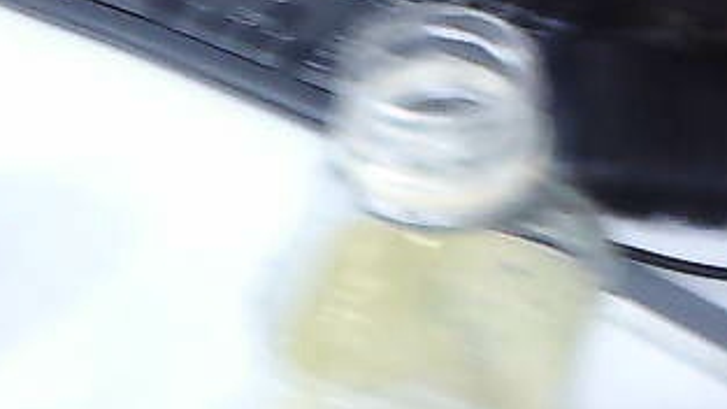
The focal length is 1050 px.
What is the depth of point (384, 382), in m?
0.172
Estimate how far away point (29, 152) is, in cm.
39.4
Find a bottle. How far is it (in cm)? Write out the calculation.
Position in the image: (437, 300)
Opposite edges: (281, 300), (572, 359)
Size in pixels = √((572 − 281)² + (359 − 300)²) = 297 px
Real size ≈ 5.2 cm
Depth = focal length × real size ÷ size in pixels = 1050 × 5.2 ÷ 297 = 18.4 cm
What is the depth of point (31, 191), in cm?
37.7
